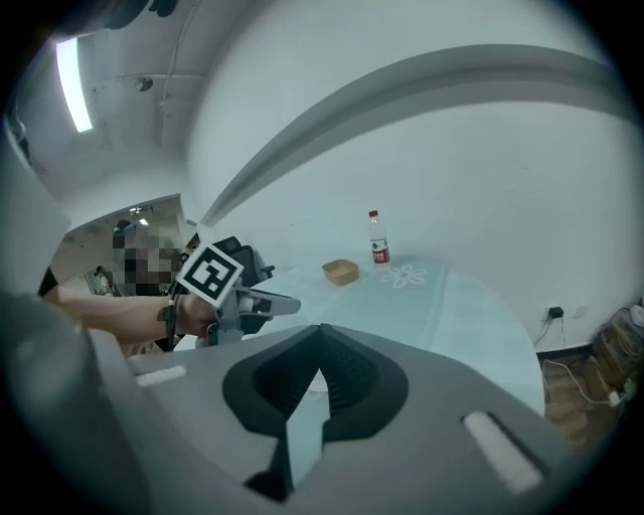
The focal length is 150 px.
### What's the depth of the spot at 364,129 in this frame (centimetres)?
58.6 centimeters

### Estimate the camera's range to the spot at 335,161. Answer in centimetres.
73.6 centimeters

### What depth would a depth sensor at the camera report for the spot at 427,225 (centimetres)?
58.6 centimeters

